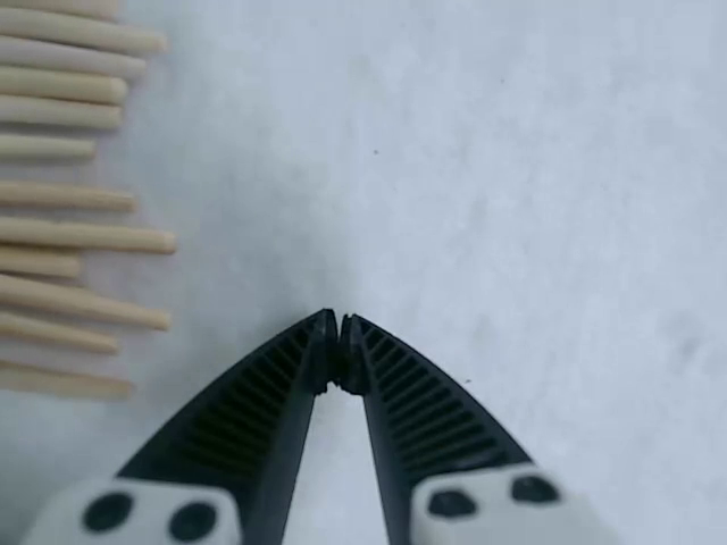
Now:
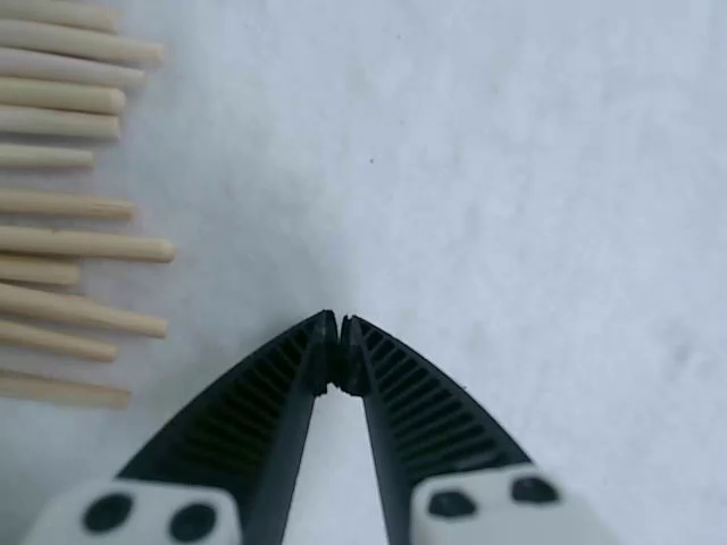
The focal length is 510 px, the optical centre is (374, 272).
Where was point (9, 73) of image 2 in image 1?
[10, 62]
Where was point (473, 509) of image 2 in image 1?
on the gripper
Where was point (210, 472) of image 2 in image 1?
on the gripper
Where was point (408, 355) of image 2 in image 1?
on the gripper
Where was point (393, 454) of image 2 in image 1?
on the gripper
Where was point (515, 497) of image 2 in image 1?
on the gripper
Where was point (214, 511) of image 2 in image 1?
on the gripper
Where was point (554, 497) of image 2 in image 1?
on the gripper
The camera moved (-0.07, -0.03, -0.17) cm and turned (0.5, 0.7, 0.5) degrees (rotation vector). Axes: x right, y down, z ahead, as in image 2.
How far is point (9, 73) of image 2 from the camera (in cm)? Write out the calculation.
Match in image 1: (10, 62)
Lens distortion: small
Corrected for the turn = (10, 62) rotated by (-0.5, -0.7, -0.5) degrees = (0, 69)
Parallax in x = 0 - 9 = -9 px, too small to triangulate
Estimated depth ≈ 11.8 cm
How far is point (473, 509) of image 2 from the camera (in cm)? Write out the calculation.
Match in image 1: it moves with the camera, so can't triangulate
Estimated depth ≈ 7.8 cm
